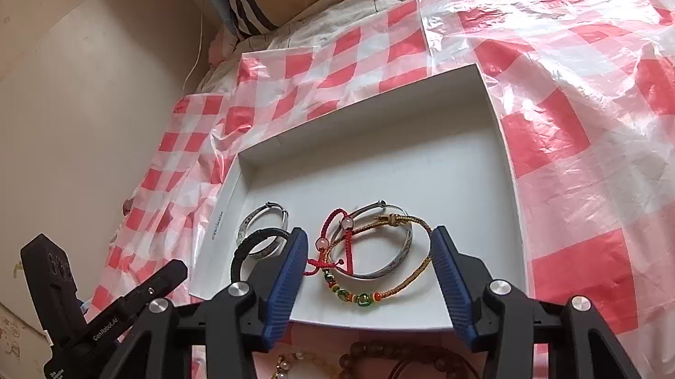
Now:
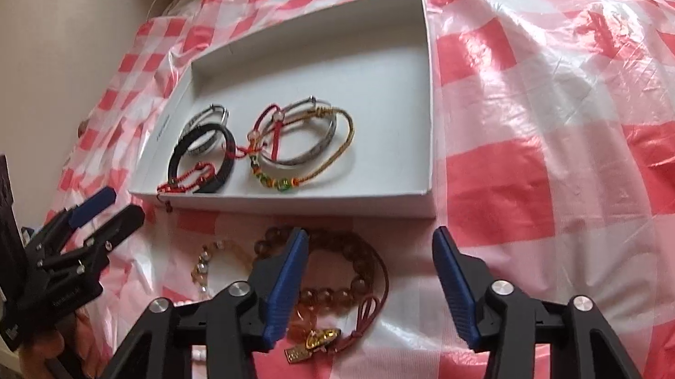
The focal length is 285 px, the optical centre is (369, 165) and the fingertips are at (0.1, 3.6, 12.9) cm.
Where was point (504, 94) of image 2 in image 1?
[582, 183]
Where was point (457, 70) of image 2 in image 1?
[531, 158]
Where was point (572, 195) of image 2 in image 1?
[653, 286]
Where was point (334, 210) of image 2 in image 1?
[421, 323]
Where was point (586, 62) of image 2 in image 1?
[655, 130]
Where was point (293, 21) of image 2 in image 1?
[344, 110]
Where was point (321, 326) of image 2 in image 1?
out of view
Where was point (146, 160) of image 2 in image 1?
[203, 261]
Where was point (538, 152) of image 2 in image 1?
[622, 247]
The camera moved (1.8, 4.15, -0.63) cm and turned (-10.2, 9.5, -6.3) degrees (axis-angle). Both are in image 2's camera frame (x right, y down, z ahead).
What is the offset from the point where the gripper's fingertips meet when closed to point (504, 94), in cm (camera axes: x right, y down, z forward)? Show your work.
In image 1: (582, 183)
Lens distortion: too large to triangulate
Depth ≈ 15.5 cm
Right of the camera ≈ 8.2 cm
Down from the camera ≈ -4.3 cm
Offset = (right, down, depth) - fingertips = (8.2, -4.3, 15.5) - (0.1, 3.6, 12.9) = (8.1, -7.9, 2.6) cm
Between the fingers? no
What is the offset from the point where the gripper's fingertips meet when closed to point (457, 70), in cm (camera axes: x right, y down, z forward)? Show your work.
In image 1: (531, 158)
Lens distortion: too large to triangulate
Depth ≈ 18.4 cm
Right of the camera ≈ 6.1 cm
Down from the camera ≈ -6.6 cm
Offset = (right, down, depth) - fingertips = (6.1, -6.6, 18.4) - (0.1, 3.6, 12.9) = (6.0, -10.2, 5.5) cm
Between the fingers? no
